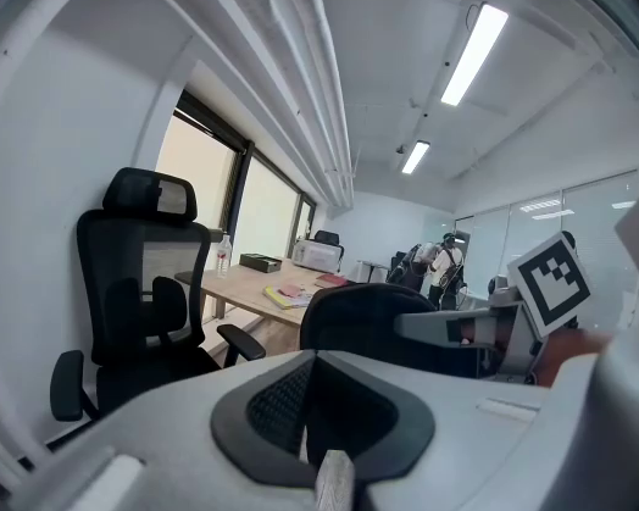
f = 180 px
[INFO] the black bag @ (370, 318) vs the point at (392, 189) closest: The black bag @ (370, 318).
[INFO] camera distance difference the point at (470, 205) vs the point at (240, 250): 1.77 metres.
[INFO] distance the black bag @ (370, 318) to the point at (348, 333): 0.03 metres.
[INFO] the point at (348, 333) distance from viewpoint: 0.20 metres.
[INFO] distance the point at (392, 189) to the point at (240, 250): 4.14 metres.
